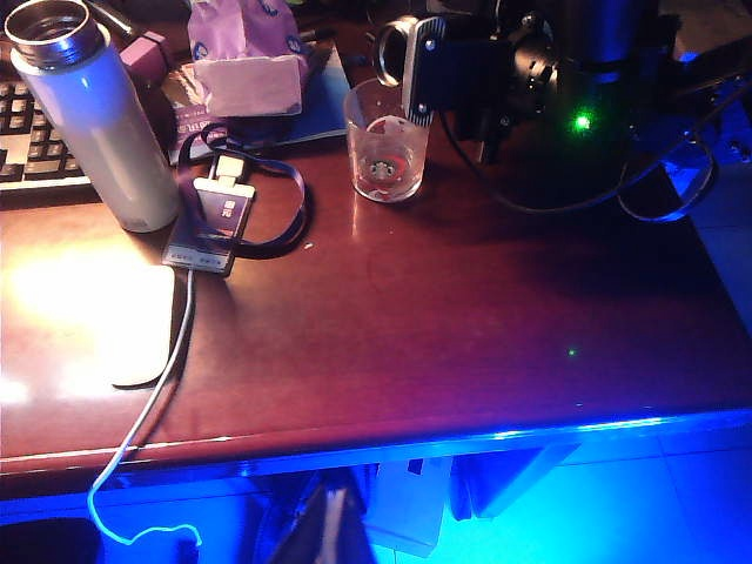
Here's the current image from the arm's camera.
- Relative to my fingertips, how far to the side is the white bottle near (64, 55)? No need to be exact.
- Roughly 21 cm left for the white bottle near (64, 55).
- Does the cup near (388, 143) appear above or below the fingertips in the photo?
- In the photo, the cup near (388, 143) is above the fingertips.
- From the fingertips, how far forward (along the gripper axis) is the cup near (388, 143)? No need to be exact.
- About 40 cm along the axis.
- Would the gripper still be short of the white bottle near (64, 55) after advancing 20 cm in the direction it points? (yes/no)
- Yes.
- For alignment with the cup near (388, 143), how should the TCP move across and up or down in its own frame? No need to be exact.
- To line the gripper up with the cup near (388, 143) in its own frame, it should move 1 cm right and 4 cm down.
